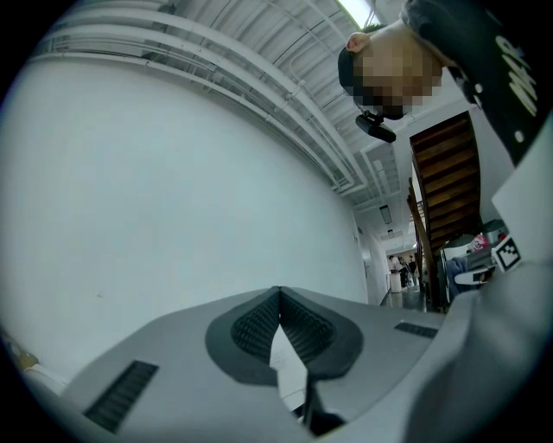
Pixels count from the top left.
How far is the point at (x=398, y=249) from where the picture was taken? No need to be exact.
Maybe 434 cm.
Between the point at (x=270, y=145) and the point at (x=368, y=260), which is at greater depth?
The point at (x=368, y=260) lies farther out.
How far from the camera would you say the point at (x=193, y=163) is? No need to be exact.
Its depth is about 58 cm.
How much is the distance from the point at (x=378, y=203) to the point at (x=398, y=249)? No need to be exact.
Best guess: 381 cm.
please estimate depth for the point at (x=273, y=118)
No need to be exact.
I'd say 101 cm.
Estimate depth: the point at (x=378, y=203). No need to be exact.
Depth: 244 cm.
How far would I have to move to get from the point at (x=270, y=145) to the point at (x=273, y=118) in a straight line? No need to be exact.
They're about 26 cm apart.
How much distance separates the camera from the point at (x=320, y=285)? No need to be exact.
Close to 97 cm.
